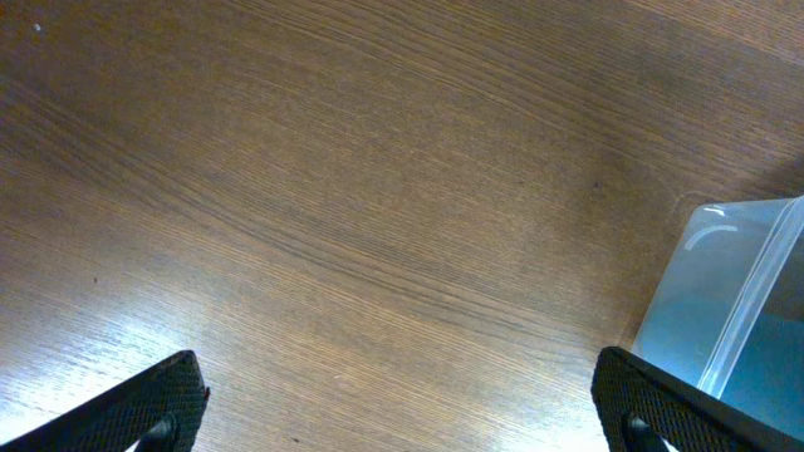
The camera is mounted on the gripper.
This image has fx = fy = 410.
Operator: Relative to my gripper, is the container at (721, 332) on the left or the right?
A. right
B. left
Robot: A
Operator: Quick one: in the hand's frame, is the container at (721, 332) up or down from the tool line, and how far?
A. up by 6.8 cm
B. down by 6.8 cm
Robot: B
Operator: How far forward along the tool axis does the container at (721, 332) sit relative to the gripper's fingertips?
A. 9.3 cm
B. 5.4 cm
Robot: A
